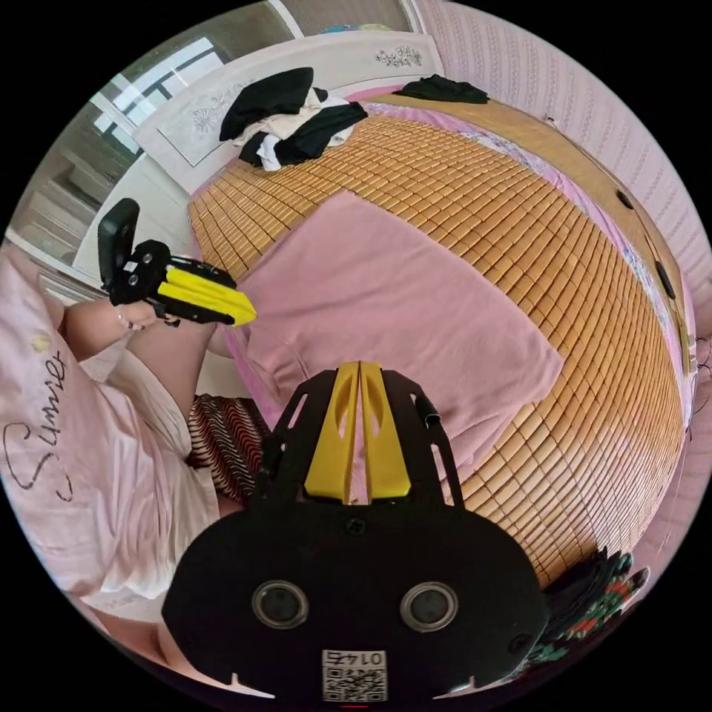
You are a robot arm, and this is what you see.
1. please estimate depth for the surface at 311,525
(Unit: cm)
4.4 cm
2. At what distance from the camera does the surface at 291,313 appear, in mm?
300 mm
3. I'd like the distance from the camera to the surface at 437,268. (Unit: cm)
26.5 cm
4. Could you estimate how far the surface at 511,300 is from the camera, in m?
0.237 m
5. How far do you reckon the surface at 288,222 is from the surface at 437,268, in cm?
30.5 cm
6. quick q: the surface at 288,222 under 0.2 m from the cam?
no
